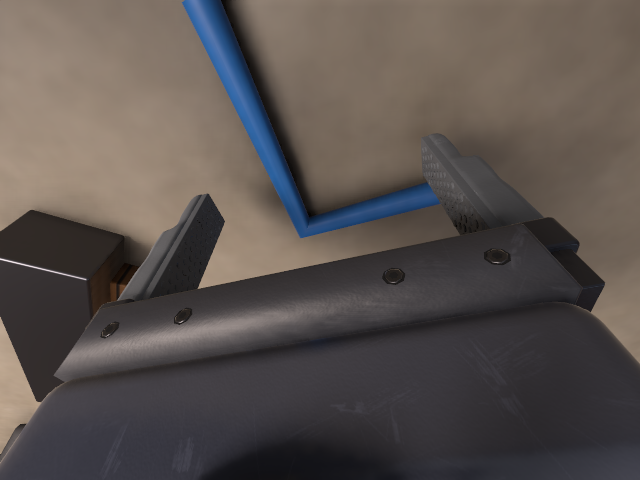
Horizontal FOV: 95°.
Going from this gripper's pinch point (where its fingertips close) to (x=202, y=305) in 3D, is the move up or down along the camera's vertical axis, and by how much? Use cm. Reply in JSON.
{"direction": "down", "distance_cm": 4.6}

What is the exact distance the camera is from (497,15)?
135 millimetres

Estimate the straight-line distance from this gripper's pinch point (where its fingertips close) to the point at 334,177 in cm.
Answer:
3.7

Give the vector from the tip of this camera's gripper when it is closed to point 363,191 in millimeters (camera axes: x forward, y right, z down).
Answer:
(40, 32, -2)

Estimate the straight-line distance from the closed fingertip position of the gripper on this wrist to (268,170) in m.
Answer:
0.03

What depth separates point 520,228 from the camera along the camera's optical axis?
62 millimetres

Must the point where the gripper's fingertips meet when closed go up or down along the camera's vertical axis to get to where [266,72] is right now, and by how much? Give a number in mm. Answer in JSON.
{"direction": "up", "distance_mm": 56}

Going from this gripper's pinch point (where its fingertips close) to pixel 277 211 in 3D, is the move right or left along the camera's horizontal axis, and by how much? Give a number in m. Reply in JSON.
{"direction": "left", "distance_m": 0.026}

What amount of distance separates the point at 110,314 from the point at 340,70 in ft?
0.47

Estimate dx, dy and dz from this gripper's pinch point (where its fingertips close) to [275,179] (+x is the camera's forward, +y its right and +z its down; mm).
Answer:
(17, -23, -6)

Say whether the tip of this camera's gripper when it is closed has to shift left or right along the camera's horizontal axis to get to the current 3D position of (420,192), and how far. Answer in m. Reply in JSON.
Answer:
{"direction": "right", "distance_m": 0.066}

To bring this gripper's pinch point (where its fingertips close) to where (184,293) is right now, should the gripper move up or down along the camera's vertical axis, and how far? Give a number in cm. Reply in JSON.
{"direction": "down", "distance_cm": 4.4}

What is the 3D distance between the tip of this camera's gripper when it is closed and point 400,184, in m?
0.07

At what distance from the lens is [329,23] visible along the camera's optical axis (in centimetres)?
13.6

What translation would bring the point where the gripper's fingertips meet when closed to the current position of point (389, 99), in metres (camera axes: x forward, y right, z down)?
(0.004, 0.041, -0.046)

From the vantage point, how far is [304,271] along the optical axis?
7.0 cm

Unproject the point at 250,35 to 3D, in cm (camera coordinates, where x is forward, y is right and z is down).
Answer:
(13.9, -3.3, -9.8)

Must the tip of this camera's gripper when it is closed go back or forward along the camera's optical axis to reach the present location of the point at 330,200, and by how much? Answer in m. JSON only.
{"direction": "forward", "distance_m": 0.044}

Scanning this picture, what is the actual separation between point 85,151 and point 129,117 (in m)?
0.04

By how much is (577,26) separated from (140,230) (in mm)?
280
